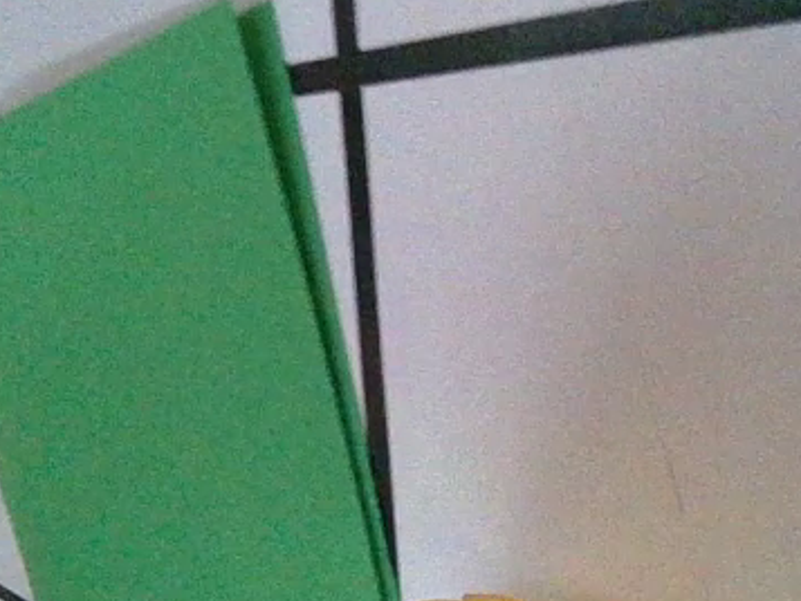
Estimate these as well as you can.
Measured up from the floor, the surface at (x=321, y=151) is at 0 cm.
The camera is 7 cm above the floor.
